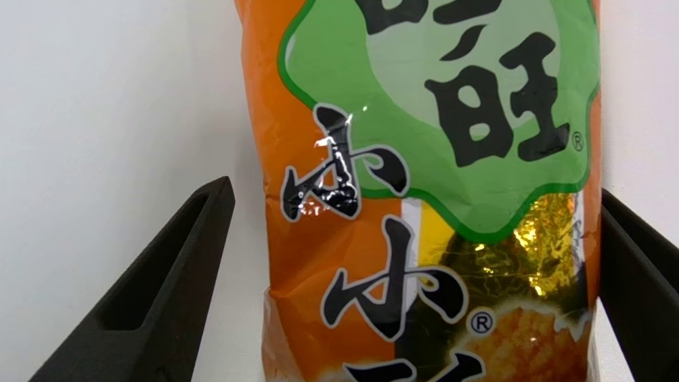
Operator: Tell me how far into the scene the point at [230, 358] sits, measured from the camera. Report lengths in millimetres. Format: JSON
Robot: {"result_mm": 137}
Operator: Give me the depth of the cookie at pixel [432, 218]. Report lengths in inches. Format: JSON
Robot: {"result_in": 3.3}
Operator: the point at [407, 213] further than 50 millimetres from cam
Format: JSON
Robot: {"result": true}
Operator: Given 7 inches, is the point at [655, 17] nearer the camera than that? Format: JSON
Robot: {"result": true}
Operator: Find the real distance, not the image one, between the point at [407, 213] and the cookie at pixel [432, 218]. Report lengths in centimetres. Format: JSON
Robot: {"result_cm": 0.5}
